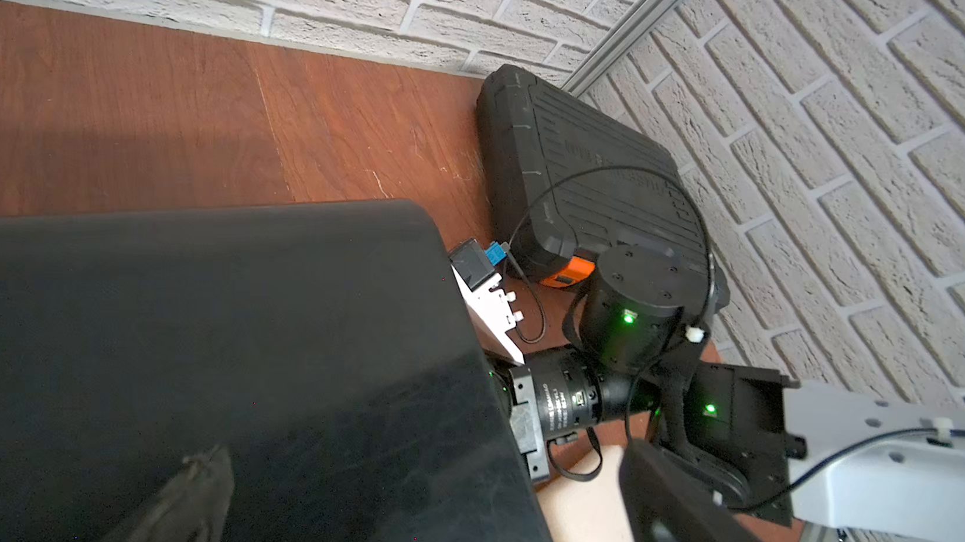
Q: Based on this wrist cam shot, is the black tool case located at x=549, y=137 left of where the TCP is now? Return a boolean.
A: False
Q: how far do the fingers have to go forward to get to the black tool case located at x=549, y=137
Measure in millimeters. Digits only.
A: 410
